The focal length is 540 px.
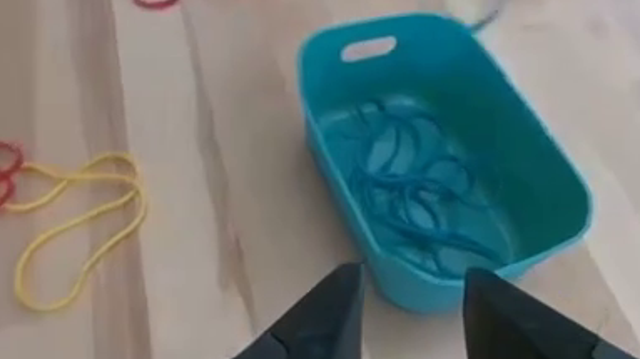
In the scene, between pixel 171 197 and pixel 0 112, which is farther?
pixel 0 112

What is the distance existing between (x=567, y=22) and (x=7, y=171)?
391 mm

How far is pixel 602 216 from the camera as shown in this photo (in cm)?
31.0

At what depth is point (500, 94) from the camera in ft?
0.937

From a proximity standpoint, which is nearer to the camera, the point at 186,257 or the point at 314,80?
the point at 186,257

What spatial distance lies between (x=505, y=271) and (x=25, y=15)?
324 mm

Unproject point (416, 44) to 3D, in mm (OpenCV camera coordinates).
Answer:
(57, -78, 312)

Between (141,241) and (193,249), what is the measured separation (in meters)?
0.026

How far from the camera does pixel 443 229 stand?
29.0 cm

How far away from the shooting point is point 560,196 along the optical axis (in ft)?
0.848

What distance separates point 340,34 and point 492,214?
129 millimetres

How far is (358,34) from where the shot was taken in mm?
294

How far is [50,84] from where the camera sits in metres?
0.326

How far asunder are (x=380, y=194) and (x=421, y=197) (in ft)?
0.078

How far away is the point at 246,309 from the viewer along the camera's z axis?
0.852 ft

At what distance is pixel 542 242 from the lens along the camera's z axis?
0.877ft

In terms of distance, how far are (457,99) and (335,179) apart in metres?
0.104

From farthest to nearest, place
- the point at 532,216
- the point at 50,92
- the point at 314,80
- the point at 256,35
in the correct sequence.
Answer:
the point at 256,35 > the point at 50,92 > the point at 314,80 > the point at 532,216

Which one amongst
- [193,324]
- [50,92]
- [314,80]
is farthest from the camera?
[50,92]

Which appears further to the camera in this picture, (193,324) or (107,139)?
(107,139)

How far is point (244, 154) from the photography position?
1.020ft

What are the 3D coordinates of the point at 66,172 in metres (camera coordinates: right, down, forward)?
(-0.131, -0.003, 0.293)

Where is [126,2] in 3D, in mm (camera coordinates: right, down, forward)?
(-126, -116, 370)
